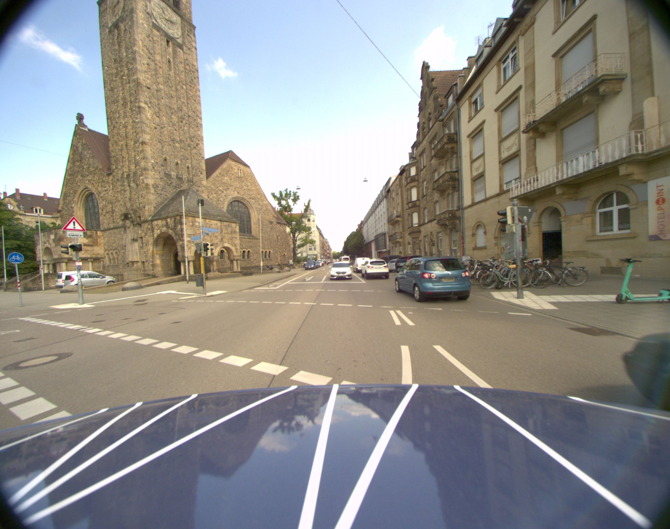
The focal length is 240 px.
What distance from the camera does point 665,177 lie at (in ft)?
27.2

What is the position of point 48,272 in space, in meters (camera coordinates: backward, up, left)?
(-28.79, -0.70, 35.21)

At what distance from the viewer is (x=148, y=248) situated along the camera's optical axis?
25441 mm

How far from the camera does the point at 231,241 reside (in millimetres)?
28074

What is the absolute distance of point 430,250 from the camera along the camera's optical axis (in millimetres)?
29967

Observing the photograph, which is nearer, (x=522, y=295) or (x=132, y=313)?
(x=522, y=295)

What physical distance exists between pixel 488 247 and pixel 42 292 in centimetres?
4064

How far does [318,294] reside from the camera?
39.6 feet

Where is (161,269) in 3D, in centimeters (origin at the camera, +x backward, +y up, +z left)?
(-2590, -31, 1929)

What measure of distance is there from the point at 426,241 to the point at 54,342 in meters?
32.6

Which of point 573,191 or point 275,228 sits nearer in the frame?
point 573,191

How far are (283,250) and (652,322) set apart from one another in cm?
4839

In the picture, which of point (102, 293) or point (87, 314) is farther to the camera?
point (102, 293)

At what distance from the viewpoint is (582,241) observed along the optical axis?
11.3m

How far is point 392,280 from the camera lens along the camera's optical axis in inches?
709

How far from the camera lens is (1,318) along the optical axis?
10.2 meters

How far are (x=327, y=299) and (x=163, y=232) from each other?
22785mm

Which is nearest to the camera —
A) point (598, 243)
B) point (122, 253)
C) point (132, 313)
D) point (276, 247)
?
point (132, 313)

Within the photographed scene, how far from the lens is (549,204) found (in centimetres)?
1287

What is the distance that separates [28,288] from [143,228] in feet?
41.5

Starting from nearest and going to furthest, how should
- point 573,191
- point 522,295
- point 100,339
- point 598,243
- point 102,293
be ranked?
point 100,339 → point 522,295 → point 598,243 → point 573,191 → point 102,293

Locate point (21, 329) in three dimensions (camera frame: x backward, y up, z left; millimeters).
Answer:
(-7625, -2020, 10189)

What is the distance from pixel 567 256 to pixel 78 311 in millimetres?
24352
